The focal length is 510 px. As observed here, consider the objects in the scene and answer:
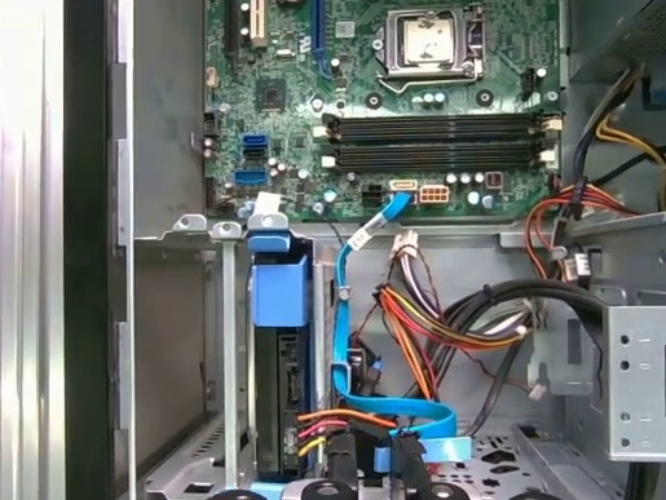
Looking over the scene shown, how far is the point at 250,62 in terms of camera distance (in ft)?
1.197

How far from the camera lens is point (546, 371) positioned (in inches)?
11.89

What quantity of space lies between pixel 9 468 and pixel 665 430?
449 millimetres

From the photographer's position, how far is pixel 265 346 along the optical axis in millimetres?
222

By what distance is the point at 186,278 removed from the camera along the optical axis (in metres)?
0.340

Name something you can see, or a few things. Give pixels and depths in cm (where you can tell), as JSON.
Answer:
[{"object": "flat blue data cable", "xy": [365, 405]}, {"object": "motherboard", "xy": [413, 61], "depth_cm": 35.2}]

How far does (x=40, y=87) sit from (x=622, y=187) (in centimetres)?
44.2

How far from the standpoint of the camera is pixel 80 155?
0.211m

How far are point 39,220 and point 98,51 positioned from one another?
0.240m

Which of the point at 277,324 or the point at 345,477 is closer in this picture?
the point at 345,477

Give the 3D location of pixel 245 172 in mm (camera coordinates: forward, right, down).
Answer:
(361, -62, -54)

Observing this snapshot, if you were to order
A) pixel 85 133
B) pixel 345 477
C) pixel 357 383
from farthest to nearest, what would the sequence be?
pixel 357 383
pixel 85 133
pixel 345 477

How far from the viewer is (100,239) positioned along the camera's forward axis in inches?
8.25

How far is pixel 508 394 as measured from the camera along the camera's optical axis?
14.07 inches

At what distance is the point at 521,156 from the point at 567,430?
18.7 cm

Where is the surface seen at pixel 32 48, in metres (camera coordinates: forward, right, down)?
(0.404, -0.237, -0.159)

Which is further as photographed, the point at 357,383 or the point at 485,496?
the point at 357,383

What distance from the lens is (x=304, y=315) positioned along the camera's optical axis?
0.721 feet
